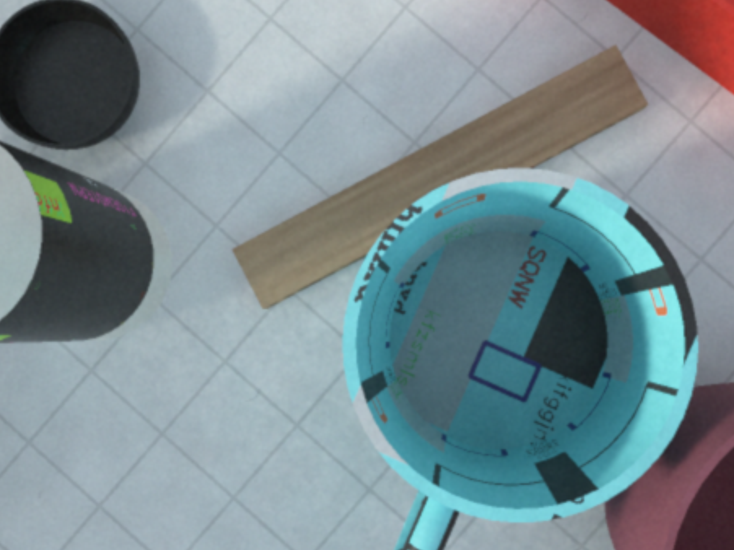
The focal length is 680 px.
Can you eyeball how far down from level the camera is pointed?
Roughly 81°

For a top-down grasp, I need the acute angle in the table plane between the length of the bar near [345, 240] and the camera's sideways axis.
Roughly 27°

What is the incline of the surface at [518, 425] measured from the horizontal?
Roughly 0°

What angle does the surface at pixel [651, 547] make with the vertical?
Roughly 3°

